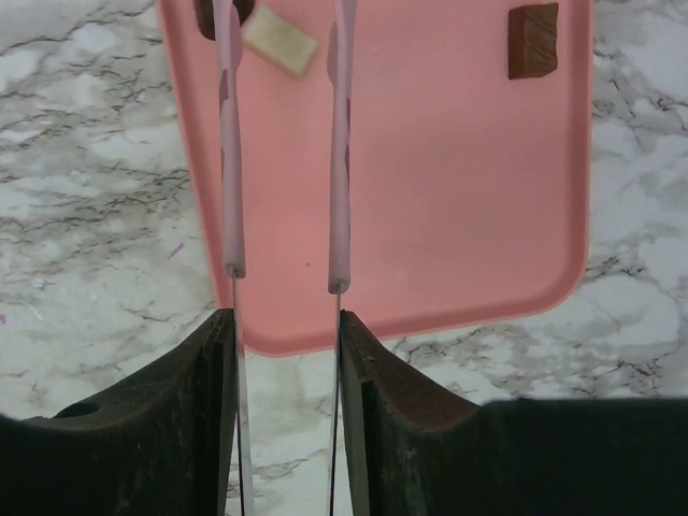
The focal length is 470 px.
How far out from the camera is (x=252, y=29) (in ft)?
0.74

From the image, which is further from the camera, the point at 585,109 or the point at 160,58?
the point at 585,109

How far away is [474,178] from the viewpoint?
0.28 m

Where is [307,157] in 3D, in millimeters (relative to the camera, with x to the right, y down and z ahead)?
(-20, -56, 259)

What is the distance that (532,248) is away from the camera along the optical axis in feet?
0.96

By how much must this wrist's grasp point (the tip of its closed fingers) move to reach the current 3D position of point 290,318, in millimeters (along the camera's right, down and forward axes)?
(-15, 17, 134)

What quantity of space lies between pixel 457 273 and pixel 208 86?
0.18 meters

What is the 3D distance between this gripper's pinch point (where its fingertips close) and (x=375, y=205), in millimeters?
139

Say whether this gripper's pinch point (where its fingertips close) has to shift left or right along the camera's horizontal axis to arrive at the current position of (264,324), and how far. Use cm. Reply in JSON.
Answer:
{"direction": "left", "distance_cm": 3.0}

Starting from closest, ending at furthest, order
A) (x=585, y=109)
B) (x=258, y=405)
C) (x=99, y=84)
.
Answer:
(x=99, y=84)
(x=585, y=109)
(x=258, y=405)

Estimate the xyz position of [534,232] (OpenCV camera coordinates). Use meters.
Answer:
(0.114, -0.015, 0.291)

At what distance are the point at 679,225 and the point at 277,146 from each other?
25.6cm

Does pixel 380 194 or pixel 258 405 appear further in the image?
pixel 258 405

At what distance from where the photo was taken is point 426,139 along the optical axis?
26.7 cm

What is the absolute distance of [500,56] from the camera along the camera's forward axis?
261mm

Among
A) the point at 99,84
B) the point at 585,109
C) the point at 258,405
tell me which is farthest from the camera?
the point at 258,405

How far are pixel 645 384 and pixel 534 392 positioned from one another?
0.08 metres

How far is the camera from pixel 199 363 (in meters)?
0.10

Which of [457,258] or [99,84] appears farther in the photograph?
[457,258]

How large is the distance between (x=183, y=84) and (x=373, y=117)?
0.10m

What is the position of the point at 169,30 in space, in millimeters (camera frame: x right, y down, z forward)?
(-89, -116, 230)

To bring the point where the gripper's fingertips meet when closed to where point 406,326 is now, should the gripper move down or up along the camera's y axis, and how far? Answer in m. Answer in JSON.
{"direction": "down", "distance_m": 0.023}

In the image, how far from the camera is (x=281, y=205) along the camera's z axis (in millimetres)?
264

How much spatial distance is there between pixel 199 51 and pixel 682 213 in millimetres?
305

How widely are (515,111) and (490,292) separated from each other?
108 millimetres

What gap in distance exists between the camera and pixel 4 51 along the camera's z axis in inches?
8.80

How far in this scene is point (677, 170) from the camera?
0.30 meters
